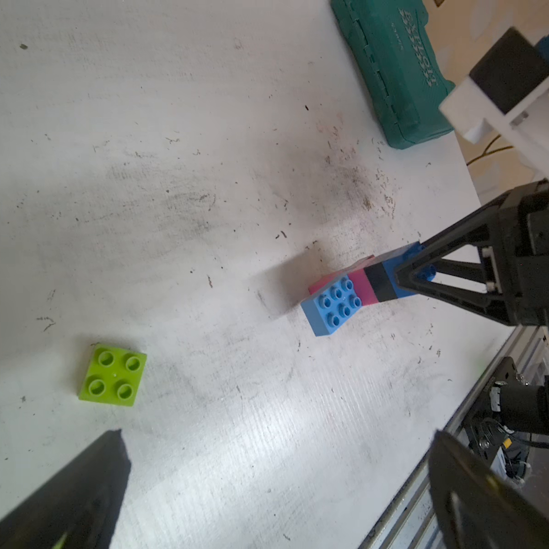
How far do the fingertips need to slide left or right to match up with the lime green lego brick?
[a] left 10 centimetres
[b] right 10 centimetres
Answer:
[a]
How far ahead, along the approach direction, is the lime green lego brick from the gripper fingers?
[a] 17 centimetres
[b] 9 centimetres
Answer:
[b]
